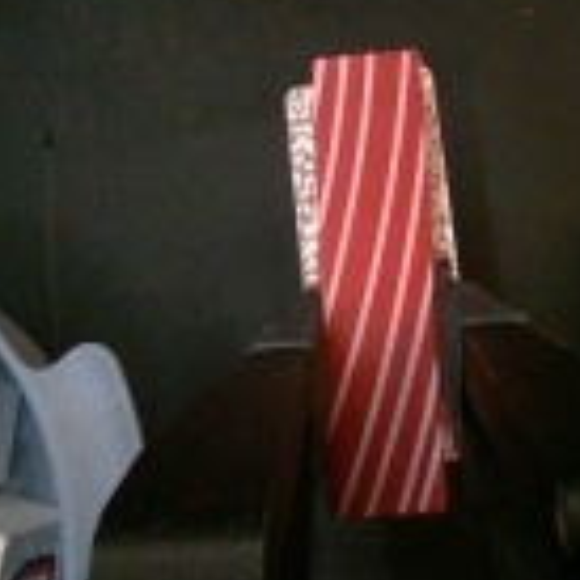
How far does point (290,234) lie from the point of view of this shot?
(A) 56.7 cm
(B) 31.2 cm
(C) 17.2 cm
(C) 17.2 cm
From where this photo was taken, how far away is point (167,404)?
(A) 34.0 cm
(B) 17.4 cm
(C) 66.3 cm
(B) 17.4 cm
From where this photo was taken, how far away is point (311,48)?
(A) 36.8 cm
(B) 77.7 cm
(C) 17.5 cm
(C) 17.5 cm
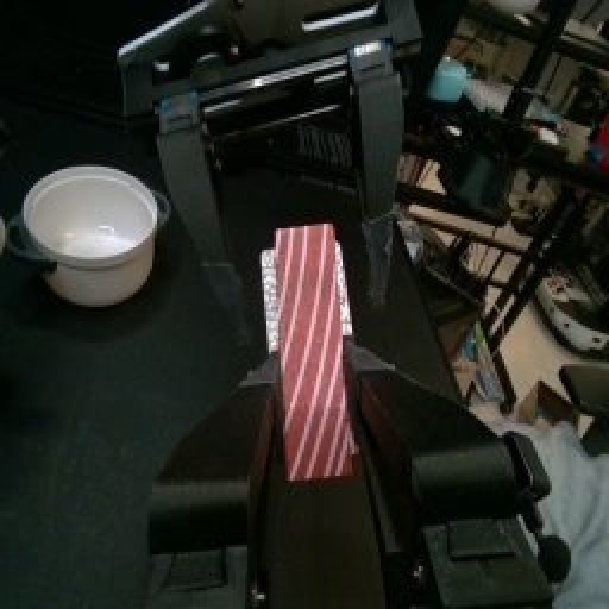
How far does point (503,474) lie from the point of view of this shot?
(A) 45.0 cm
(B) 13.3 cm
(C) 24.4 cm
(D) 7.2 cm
(D) 7.2 cm
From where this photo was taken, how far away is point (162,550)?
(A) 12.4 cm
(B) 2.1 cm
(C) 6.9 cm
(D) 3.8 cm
(C) 6.9 cm
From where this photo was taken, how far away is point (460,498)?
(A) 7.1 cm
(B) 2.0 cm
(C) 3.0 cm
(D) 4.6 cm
(A) 7.1 cm
